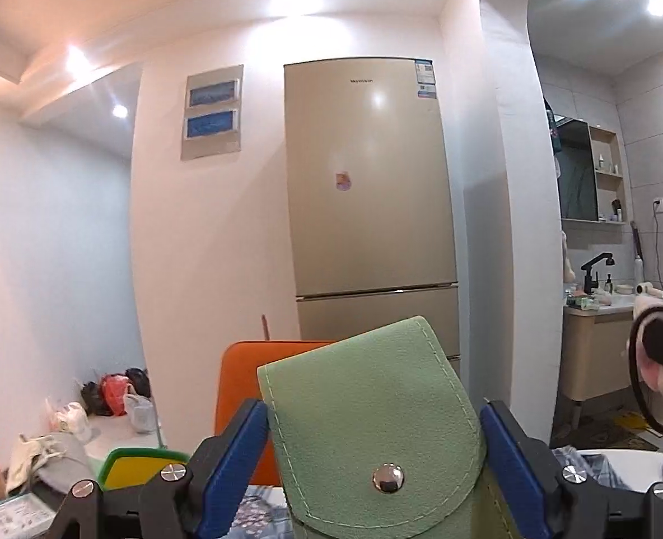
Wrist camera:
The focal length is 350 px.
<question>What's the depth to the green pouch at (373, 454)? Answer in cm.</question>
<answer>9.3 centimeters</answer>
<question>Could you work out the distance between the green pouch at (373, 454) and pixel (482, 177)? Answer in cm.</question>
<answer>145.6 centimeters</answer>
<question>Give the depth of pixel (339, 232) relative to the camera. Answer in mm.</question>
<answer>1049 millimeters</answer>
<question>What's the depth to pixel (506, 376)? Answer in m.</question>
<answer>1.179 meters</answer>
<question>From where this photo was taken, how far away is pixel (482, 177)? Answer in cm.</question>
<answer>132.9 centimeters</answer>
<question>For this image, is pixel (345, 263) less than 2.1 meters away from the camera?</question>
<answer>Yes</answer>
